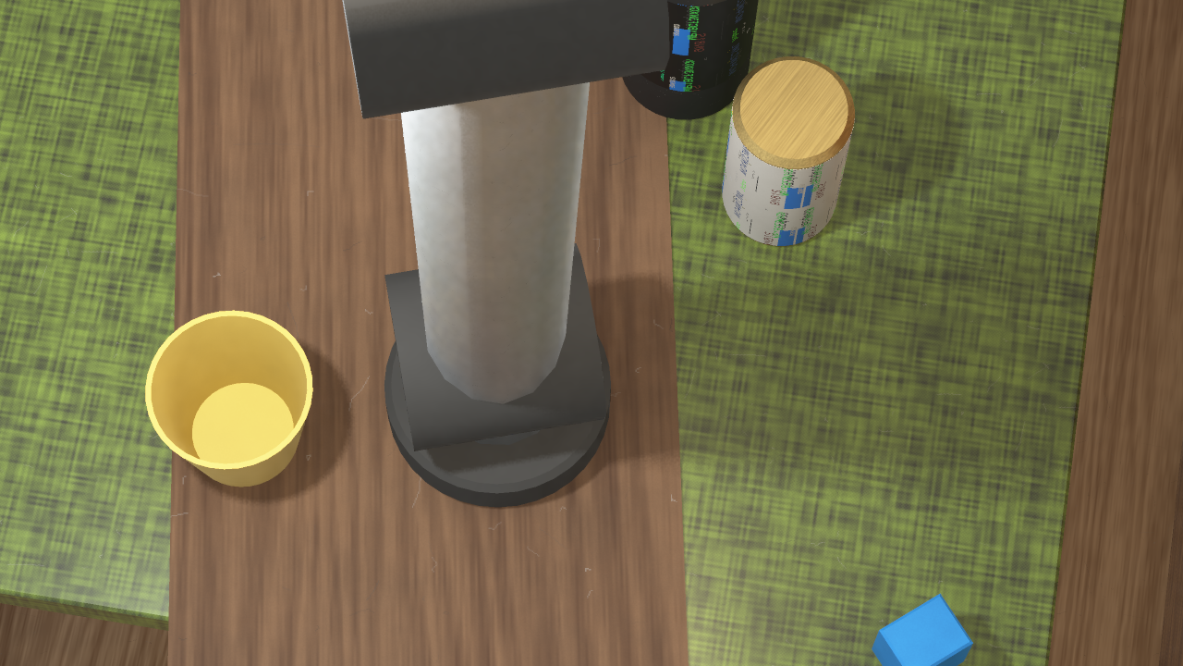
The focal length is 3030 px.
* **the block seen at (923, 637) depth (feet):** 5
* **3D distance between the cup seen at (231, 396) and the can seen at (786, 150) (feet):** 1
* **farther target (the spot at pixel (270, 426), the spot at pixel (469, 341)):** spot at pixel (270, 426)
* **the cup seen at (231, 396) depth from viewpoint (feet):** 6
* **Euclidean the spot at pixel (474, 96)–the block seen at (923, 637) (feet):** 2
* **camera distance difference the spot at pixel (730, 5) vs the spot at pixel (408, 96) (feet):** 2
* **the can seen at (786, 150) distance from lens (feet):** 5
